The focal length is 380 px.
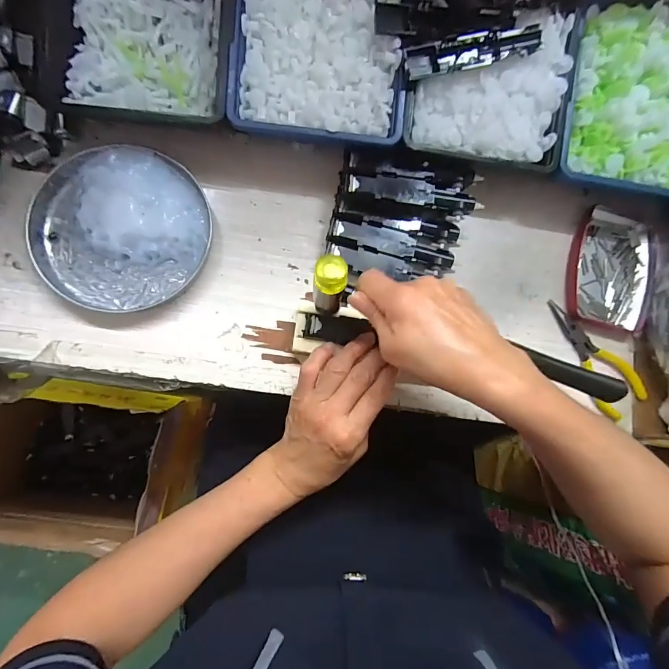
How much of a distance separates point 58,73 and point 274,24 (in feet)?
0.58

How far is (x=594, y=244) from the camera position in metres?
0.40

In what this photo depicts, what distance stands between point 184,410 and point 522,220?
58.8 centimetres

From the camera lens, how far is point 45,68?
299 millimetres

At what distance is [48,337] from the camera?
12.75 inches

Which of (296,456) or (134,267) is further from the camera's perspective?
(134,267)

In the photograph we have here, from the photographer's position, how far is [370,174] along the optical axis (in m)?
0.34

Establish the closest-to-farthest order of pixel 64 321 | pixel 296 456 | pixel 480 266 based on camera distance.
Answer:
pixel 296 456, pixel 64 321, pixel 480 266

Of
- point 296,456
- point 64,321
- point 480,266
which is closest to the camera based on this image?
point 296,456

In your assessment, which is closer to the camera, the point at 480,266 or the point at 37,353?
the point at 37,353

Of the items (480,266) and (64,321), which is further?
(480,266)

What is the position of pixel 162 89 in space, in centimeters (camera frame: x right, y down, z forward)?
(-14.9, -21.3, 33.1)

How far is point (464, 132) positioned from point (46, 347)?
402mm

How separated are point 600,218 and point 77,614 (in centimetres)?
57.1

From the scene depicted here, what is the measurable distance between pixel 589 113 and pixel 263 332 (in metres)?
0.35

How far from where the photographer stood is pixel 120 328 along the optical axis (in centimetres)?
33.3

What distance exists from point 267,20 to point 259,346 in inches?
10.51

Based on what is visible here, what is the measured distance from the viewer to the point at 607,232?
1.303 feet

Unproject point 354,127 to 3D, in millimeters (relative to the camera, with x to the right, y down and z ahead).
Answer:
(17, -173, 320)

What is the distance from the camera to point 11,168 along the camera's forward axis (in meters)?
0.34

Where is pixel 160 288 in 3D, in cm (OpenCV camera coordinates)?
(-15.5, -4.1, 33.9)

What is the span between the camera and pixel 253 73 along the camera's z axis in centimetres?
31.0

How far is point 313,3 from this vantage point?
0.31 metres
